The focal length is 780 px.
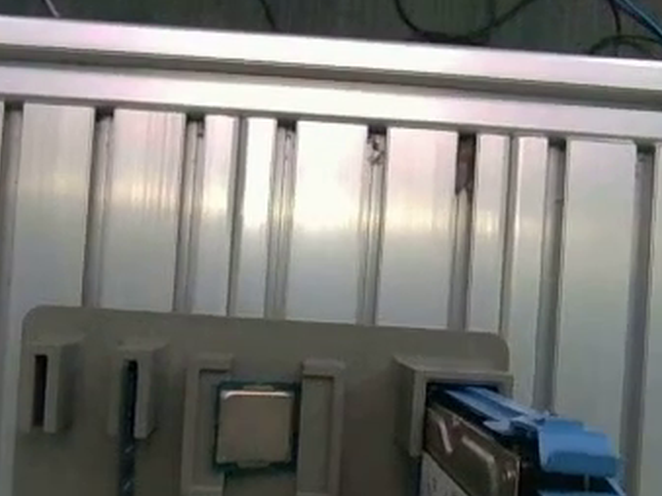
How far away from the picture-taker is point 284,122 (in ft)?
1.133

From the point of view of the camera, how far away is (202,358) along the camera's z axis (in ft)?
1.040

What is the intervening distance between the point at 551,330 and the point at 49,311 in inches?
8.57

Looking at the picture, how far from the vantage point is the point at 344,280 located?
0.340 metres

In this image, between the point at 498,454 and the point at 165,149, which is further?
the point at 165,149

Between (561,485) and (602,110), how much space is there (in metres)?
0.216

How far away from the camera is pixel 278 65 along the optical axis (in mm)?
343

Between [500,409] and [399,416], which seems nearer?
[500,409]

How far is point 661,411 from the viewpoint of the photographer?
0.344m

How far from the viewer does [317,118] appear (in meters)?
0.344

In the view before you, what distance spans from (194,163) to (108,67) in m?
0.057

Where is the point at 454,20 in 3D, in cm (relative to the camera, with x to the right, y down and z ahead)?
(18.9, -35.1, 122.4)

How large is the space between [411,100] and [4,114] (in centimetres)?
17.9

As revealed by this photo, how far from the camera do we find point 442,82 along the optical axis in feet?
1.158

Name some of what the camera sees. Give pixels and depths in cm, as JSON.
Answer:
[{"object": "disk", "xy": [469, 483], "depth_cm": 22.4}, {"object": "small square silver chip", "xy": [252, 430], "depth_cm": 31.4}]

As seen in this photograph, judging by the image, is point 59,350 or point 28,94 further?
point 28,94

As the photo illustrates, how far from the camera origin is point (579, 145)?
350 mm

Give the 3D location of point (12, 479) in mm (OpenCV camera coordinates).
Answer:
(-135, 98, 318)
